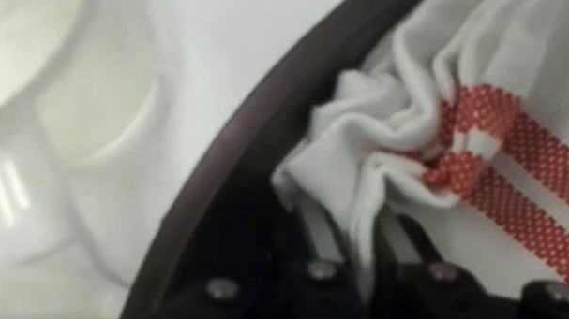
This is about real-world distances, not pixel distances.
Input: How far is point (390, 199) located from point (378, 111)? Tell me briefly.
Output: Around 21 mm.
Input: Give me the depth of point (378, 111). Tell me briefly.
Output: 164 mm from the camera.
Input: So how far away from us is point (423, 177) in this picture? Tell me briefly.
Output: 165 mm from the camera.
Input: Which is at less depth: point (309, 186) or point (453, 281)? Answer in a sentence.
Output: Point (453, 281) is nearer the lens.
Input: How far does the camera sit from point (495, 276)? Tell me briefly.
Output: Depth: 179 mm.
Input: Identify whichever of point (390, 199) and point (496, 305) lies farther from the camera. Answer in a sentence.
Output: Point (390, 199), it's more distant.
